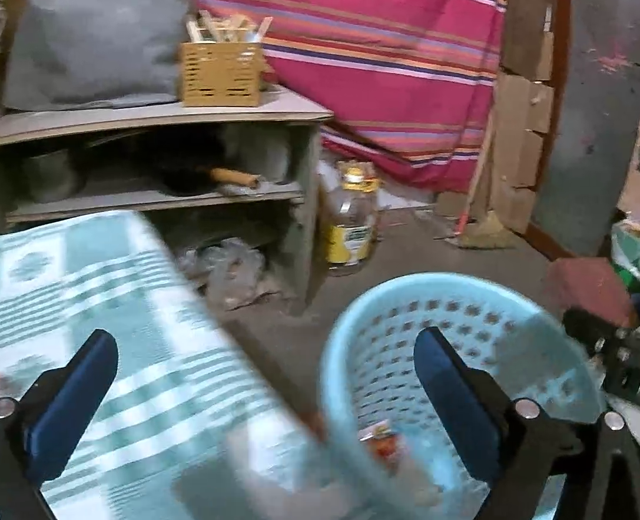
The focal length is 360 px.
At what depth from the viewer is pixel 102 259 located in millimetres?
323

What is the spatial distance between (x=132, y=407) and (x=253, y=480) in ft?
0.312

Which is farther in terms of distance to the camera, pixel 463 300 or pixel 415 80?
pixel 415 80

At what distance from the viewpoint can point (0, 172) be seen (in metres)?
0.547

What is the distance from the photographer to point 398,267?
1.272 m

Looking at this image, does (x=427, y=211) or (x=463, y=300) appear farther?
(x=427, y=211)

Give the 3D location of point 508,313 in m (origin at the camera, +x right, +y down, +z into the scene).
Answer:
(0.195, 0.056, 0.335)

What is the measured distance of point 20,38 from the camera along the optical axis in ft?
1.650

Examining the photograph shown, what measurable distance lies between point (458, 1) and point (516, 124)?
0.621 metres

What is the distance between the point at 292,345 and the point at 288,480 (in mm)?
748

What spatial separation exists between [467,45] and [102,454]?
151.7 centimetres

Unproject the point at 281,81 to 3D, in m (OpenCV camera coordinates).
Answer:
(-0.099, -0.515, 0.962)

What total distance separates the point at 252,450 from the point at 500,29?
1.661 meters

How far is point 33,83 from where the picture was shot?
22.79 inches

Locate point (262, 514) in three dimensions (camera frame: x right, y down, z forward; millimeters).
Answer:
(-25, 142, 164)

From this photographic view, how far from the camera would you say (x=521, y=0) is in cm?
112.6

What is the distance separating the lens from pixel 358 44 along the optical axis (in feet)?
3.221

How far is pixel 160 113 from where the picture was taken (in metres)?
0.589

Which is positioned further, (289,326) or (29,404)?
(289,326)

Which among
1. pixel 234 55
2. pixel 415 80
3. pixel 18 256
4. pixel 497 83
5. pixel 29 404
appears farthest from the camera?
pixel 497 83

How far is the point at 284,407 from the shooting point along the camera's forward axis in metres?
0.232

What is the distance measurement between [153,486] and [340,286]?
0.988 meters

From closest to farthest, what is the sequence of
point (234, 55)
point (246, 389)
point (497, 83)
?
point (246, 389)
point (234, 55)
point (497, 83)
